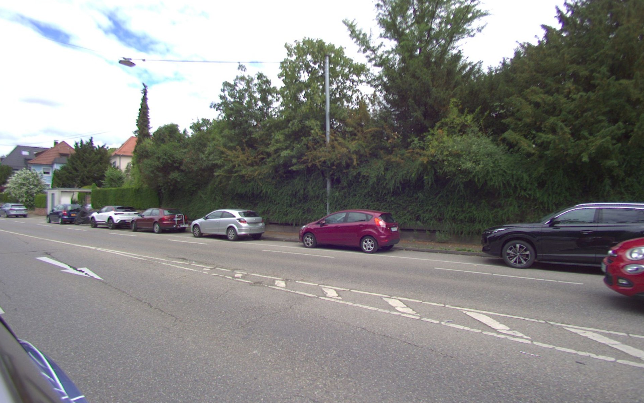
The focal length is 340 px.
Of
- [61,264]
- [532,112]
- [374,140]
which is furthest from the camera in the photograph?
[374,140]

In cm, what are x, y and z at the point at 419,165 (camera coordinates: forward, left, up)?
(1278, -367, 134)

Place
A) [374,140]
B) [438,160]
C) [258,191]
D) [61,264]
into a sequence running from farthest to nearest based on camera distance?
[258,191] > [374,140] > [438,160] > [61,264]

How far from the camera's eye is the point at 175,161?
821 inches

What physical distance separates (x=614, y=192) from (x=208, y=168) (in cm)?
1968

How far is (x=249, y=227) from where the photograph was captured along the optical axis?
49.6 feet

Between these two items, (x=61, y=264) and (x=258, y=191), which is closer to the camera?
(x=61, y=264)

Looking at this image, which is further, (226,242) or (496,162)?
(226,242)

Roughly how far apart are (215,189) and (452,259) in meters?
15.7

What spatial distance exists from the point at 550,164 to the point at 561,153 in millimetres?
846

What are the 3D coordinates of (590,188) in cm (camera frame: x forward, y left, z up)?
(1122, -884, 41)

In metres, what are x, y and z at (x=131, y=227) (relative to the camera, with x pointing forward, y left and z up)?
(20.32, 11.63, -1.52)

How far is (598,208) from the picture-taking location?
9021 millimetres

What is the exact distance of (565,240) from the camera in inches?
318

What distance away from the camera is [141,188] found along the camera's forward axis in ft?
85.7

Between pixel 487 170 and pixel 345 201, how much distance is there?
621cm

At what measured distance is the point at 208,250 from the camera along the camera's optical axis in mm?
11641

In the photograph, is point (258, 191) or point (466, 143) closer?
point (466, 143)

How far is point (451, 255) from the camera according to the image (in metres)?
10.7

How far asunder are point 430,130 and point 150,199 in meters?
21.0

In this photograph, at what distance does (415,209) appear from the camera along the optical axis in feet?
45.3

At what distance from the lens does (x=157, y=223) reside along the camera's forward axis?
61.4 ft

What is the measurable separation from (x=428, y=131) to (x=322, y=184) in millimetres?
5418
